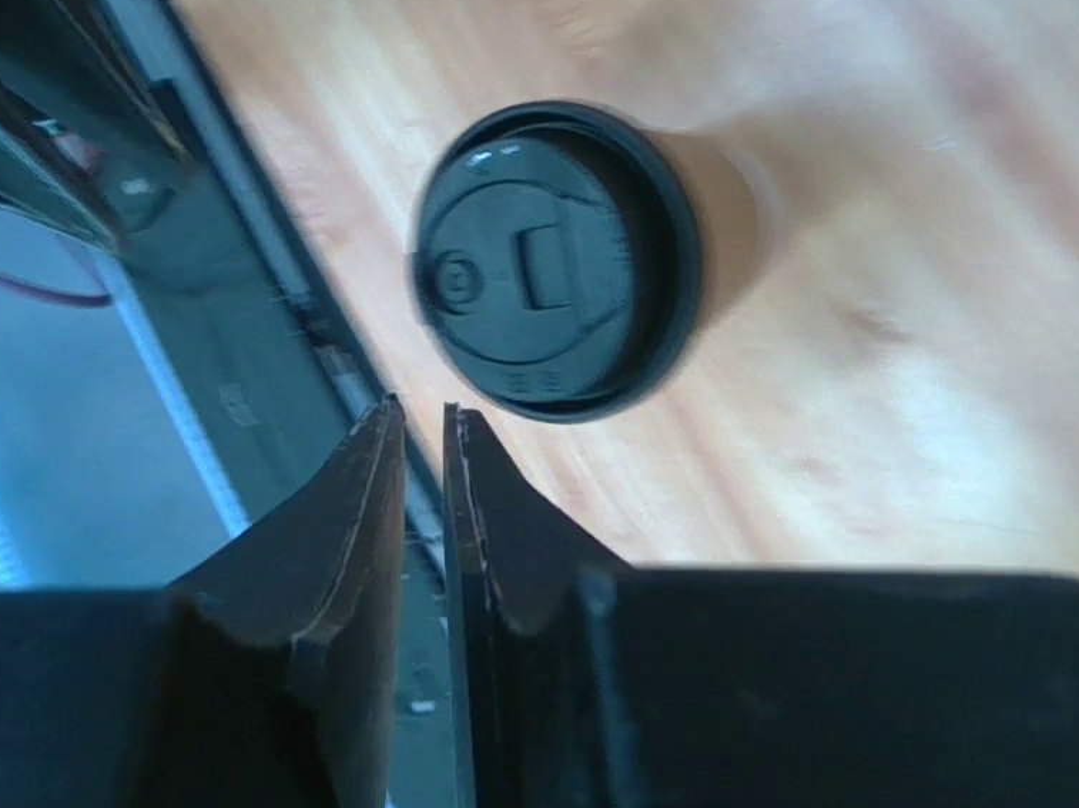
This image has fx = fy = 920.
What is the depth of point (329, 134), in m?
0.434
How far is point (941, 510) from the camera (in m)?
0.292
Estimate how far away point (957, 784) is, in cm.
3.0
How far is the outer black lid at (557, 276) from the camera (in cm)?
25.2
